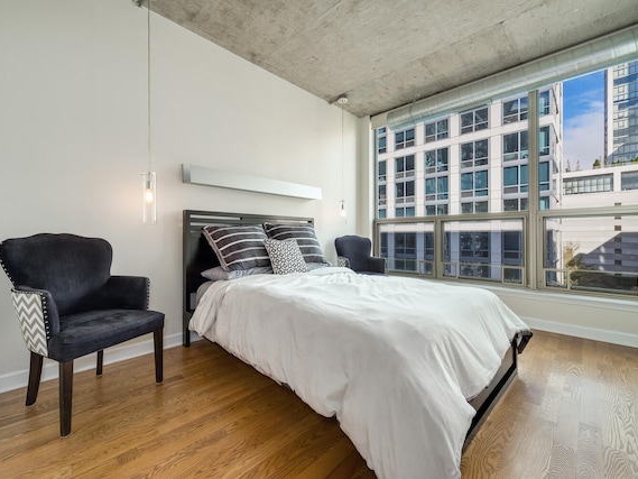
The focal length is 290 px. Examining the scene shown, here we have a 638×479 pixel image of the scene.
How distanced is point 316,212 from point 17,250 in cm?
303

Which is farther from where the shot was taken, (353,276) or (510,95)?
(510,95)

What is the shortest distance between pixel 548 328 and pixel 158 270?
158 inches

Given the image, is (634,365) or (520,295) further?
(520,295)

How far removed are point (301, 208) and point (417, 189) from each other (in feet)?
5.99

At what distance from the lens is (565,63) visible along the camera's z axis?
9.58 feet

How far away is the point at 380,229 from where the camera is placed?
15.8ft

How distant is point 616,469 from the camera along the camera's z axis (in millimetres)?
1305

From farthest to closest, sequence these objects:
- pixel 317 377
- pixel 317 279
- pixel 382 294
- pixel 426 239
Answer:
pixel 426 239, pixel 317 279, pixel 382 294, pixel 317 377

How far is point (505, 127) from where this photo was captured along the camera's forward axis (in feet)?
11.9

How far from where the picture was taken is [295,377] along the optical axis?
1430 mm

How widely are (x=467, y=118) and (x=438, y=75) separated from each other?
0.76 m

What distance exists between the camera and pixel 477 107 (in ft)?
12.2

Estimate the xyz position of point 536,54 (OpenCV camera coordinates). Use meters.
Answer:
(2.28, -1.95, 3.13)

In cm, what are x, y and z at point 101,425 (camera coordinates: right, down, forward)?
(-115, 98, 148)

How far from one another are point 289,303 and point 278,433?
0.65 meters

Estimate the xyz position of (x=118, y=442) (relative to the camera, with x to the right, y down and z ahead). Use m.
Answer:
(-0.97, 0.98, 1.36)

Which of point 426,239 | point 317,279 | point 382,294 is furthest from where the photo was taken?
point 426,239

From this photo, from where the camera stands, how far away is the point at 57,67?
6.60 ft

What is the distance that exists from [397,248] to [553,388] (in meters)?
2.83

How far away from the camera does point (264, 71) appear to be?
11.0ft

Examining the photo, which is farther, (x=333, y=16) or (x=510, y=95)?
(x=510, y=95)

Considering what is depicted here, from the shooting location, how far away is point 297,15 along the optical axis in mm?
2523
